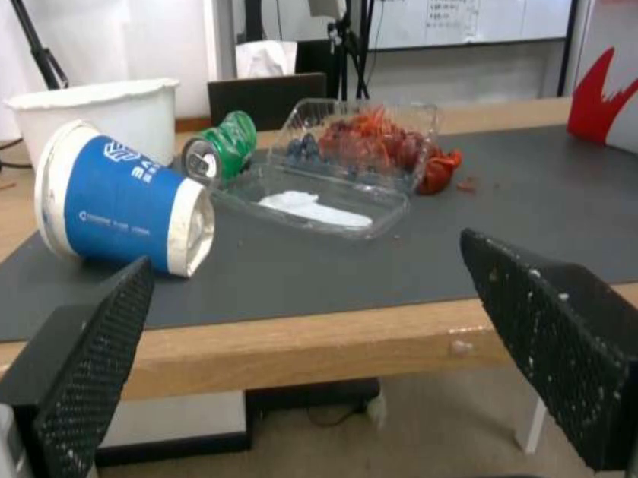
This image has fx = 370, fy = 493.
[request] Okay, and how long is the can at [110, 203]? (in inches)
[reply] It measures roughly 5.2 in.
